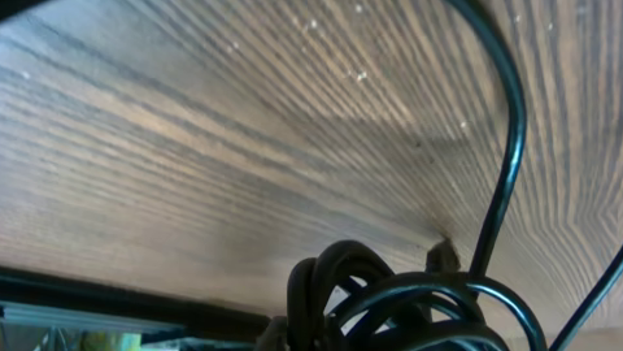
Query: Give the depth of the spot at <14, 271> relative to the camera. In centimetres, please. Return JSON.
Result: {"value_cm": 23.8}
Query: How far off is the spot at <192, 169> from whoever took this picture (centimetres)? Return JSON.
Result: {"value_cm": 14.9}
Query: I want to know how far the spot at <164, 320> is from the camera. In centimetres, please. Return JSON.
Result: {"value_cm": 31.3}
